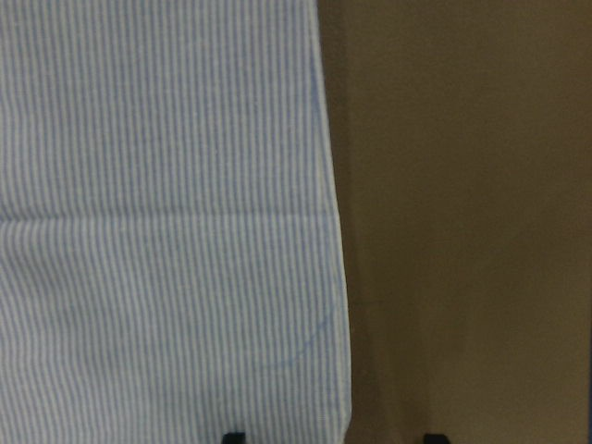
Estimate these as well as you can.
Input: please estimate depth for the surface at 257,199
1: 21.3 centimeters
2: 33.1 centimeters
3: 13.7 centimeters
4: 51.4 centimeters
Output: 3
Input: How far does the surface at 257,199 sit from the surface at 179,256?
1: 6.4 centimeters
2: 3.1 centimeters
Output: 2
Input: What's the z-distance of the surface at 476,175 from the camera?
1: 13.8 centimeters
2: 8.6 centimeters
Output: 1
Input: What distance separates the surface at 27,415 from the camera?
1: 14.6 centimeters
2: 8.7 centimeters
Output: 1
